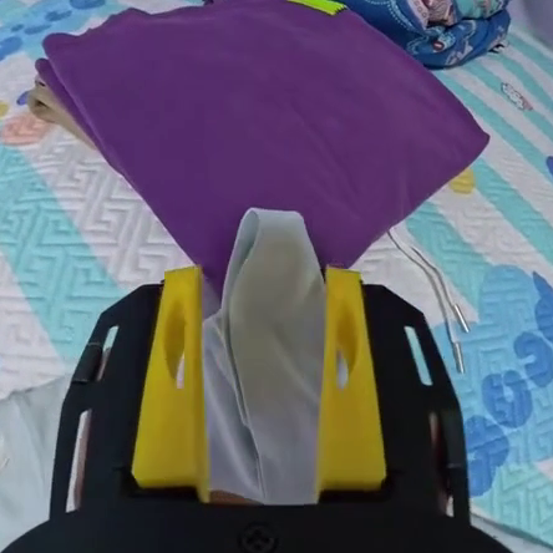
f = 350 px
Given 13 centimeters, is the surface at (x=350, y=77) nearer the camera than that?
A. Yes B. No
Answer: B
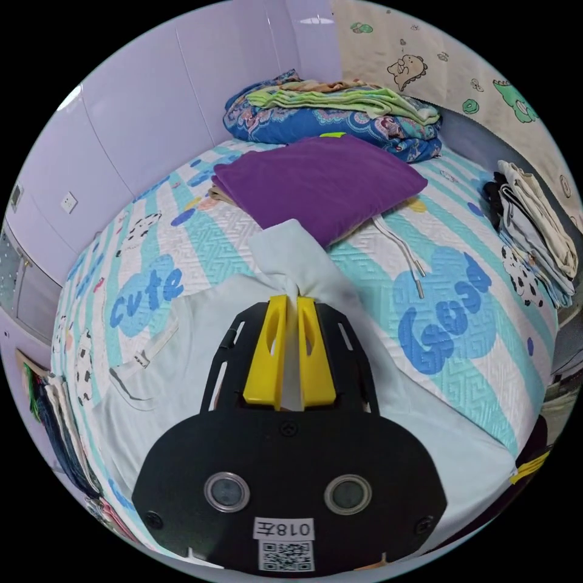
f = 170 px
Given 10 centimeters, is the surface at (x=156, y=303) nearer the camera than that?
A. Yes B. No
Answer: B
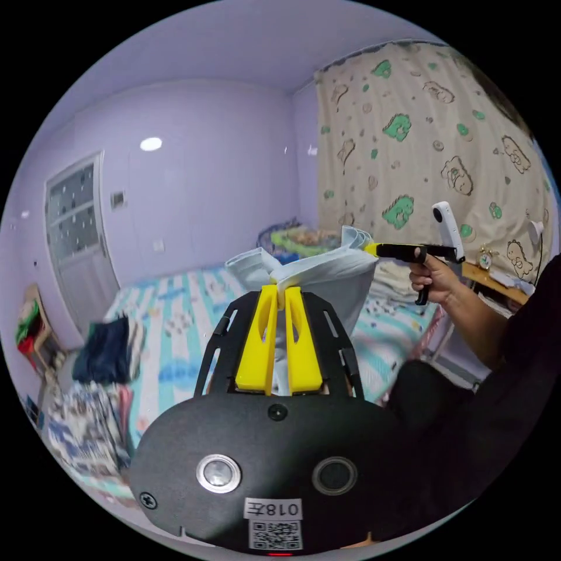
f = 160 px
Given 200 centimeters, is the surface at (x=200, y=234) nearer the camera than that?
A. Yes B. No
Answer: A
